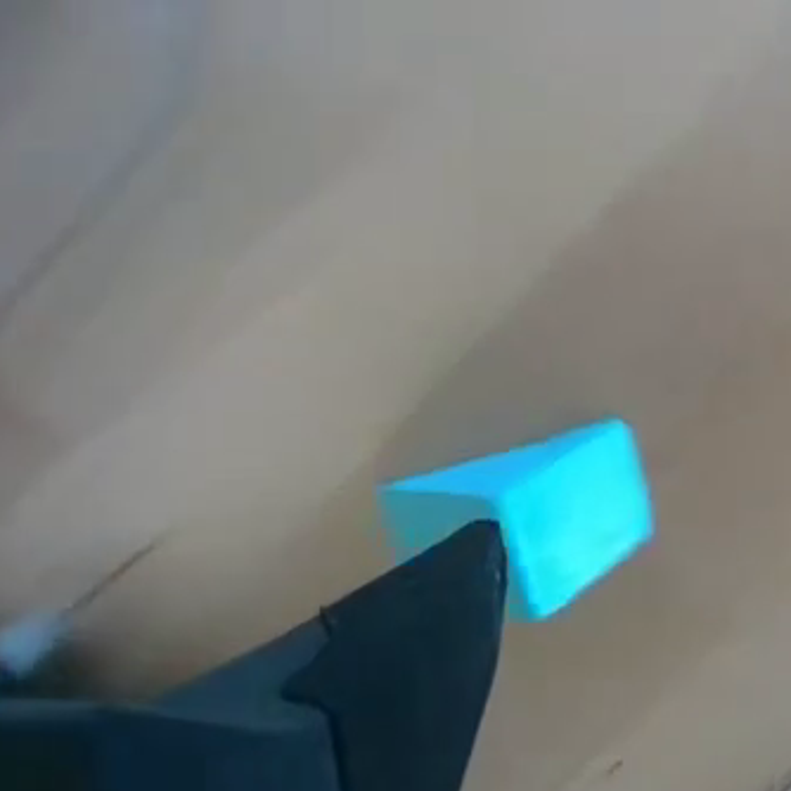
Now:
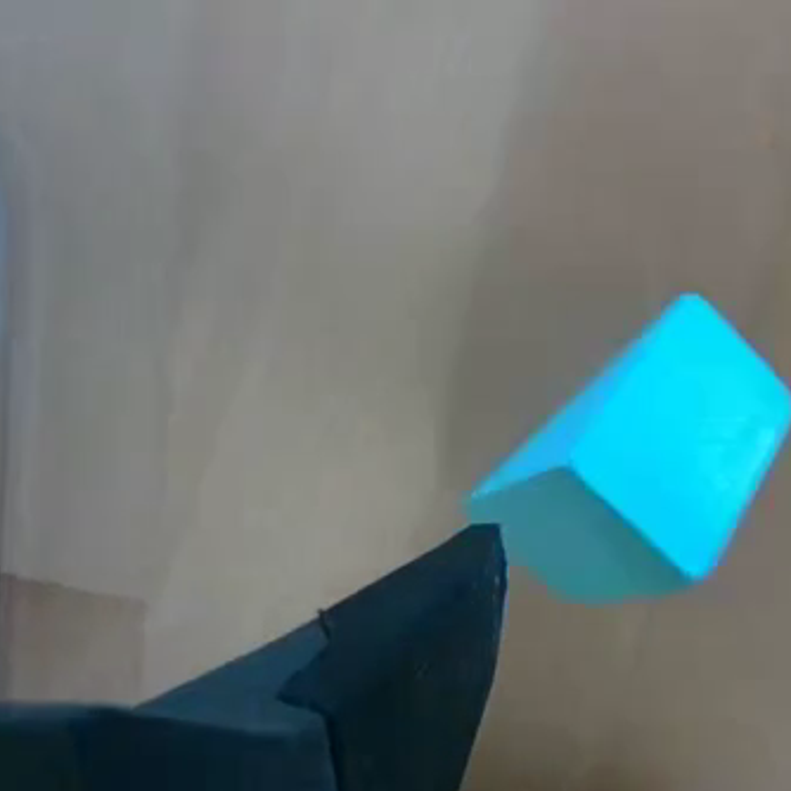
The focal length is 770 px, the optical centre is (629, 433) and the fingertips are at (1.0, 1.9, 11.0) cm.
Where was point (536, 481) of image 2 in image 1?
[462, 500]
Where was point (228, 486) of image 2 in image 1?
[197, 393]
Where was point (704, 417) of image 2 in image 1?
[586, 514]
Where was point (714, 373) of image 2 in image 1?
[607, 484]
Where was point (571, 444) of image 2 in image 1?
[496, 490]
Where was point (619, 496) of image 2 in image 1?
[511, 542]
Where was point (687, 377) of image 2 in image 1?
[590, 479]
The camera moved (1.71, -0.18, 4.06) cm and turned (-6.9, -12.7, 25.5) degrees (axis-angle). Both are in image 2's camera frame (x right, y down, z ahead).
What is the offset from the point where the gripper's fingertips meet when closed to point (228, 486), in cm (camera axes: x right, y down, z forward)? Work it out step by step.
Same point in image 1: (197, 393)
Lens distortion: small
With the camera's turn undone = (197, 393) rotated by (6.9, 12.7, -25.5) degrees = (398, 448)
Parallax in x = 398 - 228 = 170 px
Pixels from centre = 398 - 629 = -231 px
Depth = (focal length · move right - pixels from centre · move ahead) / parallax = (770 · 1.71 - (-231) · 4.06) / 170 = (1316.7 - (-937.86)) / 170 = 2254.56 / 170 = 13.3 cm
Right of the camera = (x - centre x) · depth / focal length = (228 - 629) · 13.3 / 770 = -6.9 cm
Down from the camera = (y - centre y) · depth / focal length = (486 - 433) · 13.3 / 770 = 0.9 cm
Offset = (right, down, depth) - fingertips = (-6.9, 0.9, 13.3) - (1.0, 1.9, 11.0) = (-7.9, -1.0, 2.3) cm
Between the fingers? no
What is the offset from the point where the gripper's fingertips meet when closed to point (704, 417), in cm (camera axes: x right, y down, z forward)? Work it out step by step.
Same point in image 1: (586, 514)
Lens distortion: small
With the camera's turn undone = (586, 514) rotated by (6.9, 12.7, -25.5) degrees = (771, 397)
Parallax in x = 771 - 704 = 67 px
Pixels from centre = 771 - 629 = 142 px
Depth = (focal length · move right - pixels from centre · move ahead) / parallax = (770 · 1.71 - 142 · 4.06) / 67 = (1316.7 - 576.52) / 67 = 740.18 / 67 = 11.0 cm
Right of the camera = (x - centre x) · depth / focal length = (704 - 629) · 11.0 / 770 = 1.1 cm
Down from the camera = (y - centre y) · depth / focal length = (417 - 433) · 11.0 / 770 = -0.2 cm
Offset = (right, down, depth) - fingertips = (1.1, -0.2, 11.0) - (1.0, 1.9, 11.0) = (0.1, -2.1, 0.0) cm
Between the fingers? no
